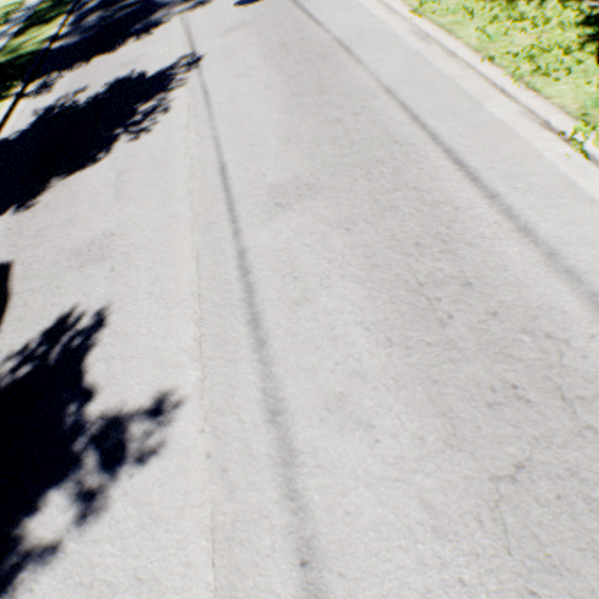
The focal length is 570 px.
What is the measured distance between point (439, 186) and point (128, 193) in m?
4.40

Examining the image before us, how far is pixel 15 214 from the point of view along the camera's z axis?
8471mm

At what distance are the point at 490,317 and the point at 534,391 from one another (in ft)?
2.59

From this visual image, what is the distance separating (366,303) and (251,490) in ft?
6.63

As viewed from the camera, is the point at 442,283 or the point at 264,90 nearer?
the point at 442,283

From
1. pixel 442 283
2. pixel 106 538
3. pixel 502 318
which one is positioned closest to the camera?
pixel 106 538

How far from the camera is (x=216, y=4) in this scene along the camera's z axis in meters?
15.2

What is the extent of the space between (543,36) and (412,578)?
786cm

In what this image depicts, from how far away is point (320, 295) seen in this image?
555 centimetres

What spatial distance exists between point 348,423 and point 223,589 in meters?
1.45

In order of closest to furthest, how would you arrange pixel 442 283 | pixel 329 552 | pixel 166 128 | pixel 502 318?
pixel 329 552 → pixel 502 318 → pixel 442 283 → pixel 166 128

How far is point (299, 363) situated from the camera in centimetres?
498

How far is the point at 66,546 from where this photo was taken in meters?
4.15

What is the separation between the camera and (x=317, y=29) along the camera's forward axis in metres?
11.5

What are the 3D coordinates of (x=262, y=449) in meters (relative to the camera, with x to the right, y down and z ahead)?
(-0.30, 1.14, 4.43)

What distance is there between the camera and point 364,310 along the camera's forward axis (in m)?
5.28

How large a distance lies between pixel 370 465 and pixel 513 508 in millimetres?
921

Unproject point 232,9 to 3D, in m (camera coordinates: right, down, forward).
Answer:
(-1.78, -7.64, 14.31)

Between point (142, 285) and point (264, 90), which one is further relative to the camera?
point (264, 90)

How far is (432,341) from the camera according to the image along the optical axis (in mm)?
4855

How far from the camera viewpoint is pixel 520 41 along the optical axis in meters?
8.46

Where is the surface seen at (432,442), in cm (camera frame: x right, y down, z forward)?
(91, 100, 419)

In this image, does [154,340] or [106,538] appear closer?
[106,538]
